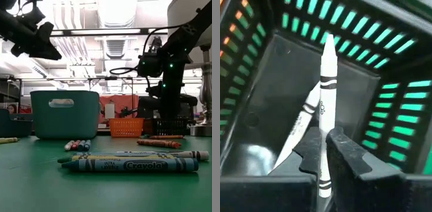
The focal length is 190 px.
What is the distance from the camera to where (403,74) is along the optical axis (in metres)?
0.125

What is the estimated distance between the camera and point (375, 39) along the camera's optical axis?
4.51 inches

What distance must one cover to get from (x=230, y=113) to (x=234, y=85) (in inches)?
0.79

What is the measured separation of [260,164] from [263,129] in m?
0.024

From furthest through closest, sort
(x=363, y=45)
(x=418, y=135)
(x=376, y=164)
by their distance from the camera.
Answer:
(x=363, y=45) → (x=418, y=135) → (x=376, y=164)

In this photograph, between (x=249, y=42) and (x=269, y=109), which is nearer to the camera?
(x=249, y=42)

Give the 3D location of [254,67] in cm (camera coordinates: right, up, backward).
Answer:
(-4.8, 2.6, -12.4)

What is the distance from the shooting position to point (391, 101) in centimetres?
12.9

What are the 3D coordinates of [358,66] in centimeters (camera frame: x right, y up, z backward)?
(2.4, 2.9, -14.2)

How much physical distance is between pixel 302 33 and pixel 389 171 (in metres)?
0.102

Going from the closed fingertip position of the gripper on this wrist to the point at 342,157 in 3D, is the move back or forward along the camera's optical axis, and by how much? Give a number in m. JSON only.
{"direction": "back", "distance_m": 0.035}

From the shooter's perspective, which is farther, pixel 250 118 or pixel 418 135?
pixel 250 118

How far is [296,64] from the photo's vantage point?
134mm

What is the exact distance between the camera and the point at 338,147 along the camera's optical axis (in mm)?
80

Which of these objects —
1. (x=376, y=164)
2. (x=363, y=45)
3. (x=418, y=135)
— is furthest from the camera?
(x=363, y=45)

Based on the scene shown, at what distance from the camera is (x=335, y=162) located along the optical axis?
8.4 cm

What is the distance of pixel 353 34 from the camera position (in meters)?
0.115

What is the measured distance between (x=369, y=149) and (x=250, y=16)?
108 mm

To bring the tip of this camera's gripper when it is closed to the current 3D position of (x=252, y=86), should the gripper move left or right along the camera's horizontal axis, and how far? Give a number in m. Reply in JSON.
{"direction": "left", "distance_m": 0.051}

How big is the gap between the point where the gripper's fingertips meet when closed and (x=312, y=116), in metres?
0.028

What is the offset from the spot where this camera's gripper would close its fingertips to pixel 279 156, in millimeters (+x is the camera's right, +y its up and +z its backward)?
(-32, -17, -16)

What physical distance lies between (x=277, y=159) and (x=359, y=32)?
0.319 ft

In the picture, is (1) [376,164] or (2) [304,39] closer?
(1) [376,164]

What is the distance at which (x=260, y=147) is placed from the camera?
0.420 ft

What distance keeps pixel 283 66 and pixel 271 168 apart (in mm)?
71

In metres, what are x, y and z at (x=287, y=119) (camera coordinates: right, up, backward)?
(-0.027, -0.010, -0.132)

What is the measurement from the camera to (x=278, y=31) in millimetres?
129
